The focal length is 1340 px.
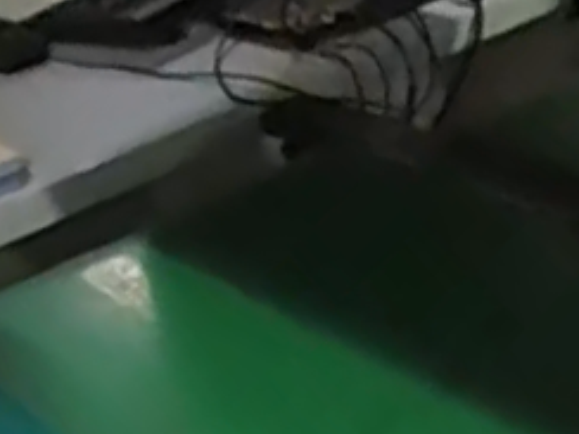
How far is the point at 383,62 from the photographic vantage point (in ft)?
3.477

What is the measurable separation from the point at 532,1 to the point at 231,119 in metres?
0.347

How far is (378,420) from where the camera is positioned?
21.36 inches

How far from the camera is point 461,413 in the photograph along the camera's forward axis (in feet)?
1.770

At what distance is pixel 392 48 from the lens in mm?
1050

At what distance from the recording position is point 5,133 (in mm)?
962

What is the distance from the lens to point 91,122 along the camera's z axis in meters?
0.966

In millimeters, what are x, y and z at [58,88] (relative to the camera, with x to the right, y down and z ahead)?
(-168, -93, 963)

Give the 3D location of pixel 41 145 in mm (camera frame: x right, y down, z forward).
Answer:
(-183, -53, 976)

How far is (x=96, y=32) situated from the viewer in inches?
41.54

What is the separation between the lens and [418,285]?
2.856 feet

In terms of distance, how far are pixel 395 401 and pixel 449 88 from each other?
570 mm

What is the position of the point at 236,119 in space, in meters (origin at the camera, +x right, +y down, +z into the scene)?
(-0.035, -0.064, 0.885)

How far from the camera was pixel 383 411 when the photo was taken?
549mm
